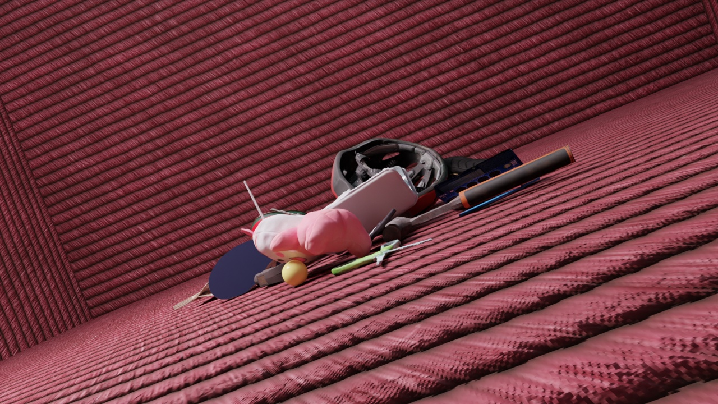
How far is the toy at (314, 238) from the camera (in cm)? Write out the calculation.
Edges: (253, 243), (367, 232)
Real span ≈ 18.9 cm
Span in the image = √((367 − 253)² + (243 − 232)²) = 115 px
Focal length ≈ 510 px
Depth = focal length × real span ÷ span in the image = 510 × 18.9 ÷ 115 = 83.8 cm
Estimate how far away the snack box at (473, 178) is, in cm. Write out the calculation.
Edges: (437, 195), (517, 155)
Real span ≈ 15.7 cm
Span in the image = √((517 − 437)² + (195 − 155)²) = 89 px
Depth = focal length × real span ÷ span in the image = 510 × 15.7 ÷ 89 = 90.0 cm
